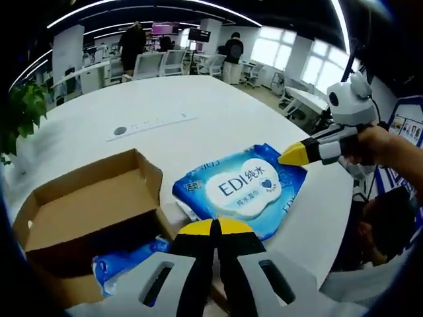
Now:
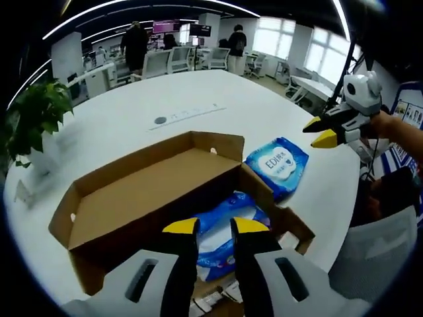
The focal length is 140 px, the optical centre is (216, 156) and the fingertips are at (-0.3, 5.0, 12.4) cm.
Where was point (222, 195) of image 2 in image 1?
[143, 237]
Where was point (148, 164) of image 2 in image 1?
[93, 181]
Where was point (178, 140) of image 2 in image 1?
[119, 159]
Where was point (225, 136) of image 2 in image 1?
[152, 167]
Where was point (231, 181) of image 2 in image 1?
[150, 225]
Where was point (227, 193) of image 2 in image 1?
[150, 236]
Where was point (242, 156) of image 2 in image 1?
[159, 197]
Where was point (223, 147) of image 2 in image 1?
[149, 179]
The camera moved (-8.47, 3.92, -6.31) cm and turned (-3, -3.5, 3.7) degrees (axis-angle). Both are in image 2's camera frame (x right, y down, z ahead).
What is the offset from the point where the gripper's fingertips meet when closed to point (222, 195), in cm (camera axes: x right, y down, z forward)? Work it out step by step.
In image 1: (143, 237)
Lens distortion: too large to triangulate
Estimated depth ≈ 21.0 cm
Right of the camera = (x - centre x) × depth / focal length = (222 - 216) × 21.0 / 140 = 0.9 cm
Down from the camera = (y - centre y) × depth / focal length = (195 - 156) × 21.0 / 140 = 5.8 cm
From the fingertips = (right, down, depth) - fingertips = (0.9, 5.8, 21.0) - (-0.3, 5.0, 12.4) = (1.2, 0.8, 8.6) cm
If I closed now, would that point be between the fingertips? no
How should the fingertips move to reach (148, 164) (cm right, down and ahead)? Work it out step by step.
In image 1: (93, 181)
Lens distortion: too large to triangulate
Estimated depth ≈ 26.4 cm
Right of the camera ≈ -14.0 cm
Down from the camera ≈ 1.5 cm
From the fingertips = (right, down, depth) - fingertips = (-14.0, 1.5, 26.4) - (-0.3, 5.0, 12.4) = (-13.7, -3.5, 14.0) cm
If I closed now, would that point be between the fingertips? no
